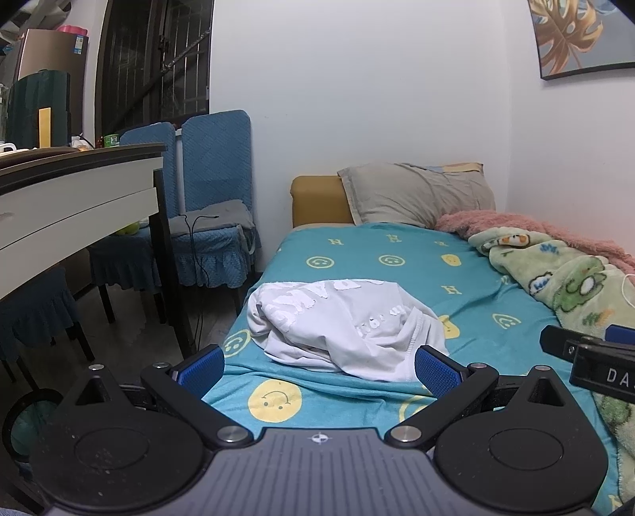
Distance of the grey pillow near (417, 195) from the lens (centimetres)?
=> about 111.1 cm
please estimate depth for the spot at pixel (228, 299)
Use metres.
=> about 1.363 m
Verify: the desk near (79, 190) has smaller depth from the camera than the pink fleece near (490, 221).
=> yes
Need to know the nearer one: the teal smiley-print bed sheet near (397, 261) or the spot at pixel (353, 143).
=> the teal smiley-print bed sheet near (397, 261)
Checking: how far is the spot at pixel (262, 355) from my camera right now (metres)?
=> about 0.444 m
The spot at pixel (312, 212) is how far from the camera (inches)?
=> about 48.7 in
